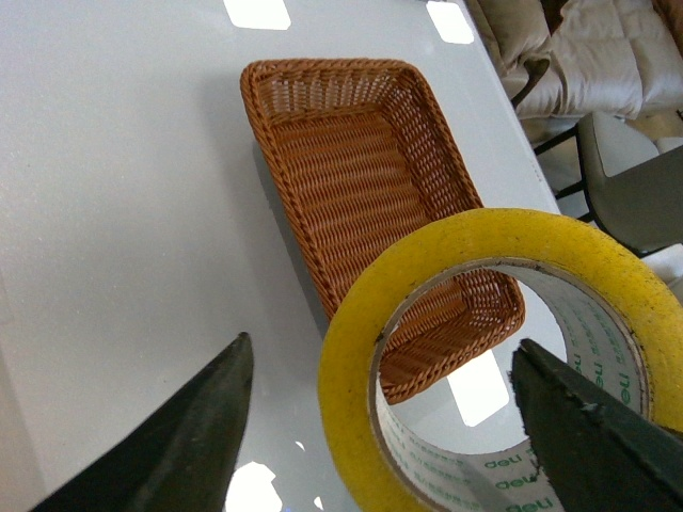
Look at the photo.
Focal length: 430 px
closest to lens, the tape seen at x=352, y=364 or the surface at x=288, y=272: tape seen at x=352, y=364
